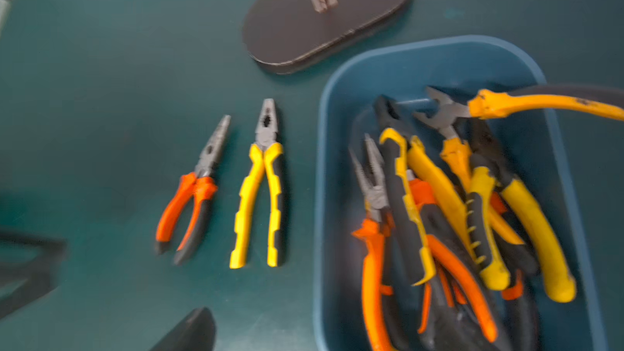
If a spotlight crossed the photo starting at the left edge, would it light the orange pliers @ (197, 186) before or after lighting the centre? Before
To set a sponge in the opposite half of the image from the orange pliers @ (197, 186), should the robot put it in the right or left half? Right
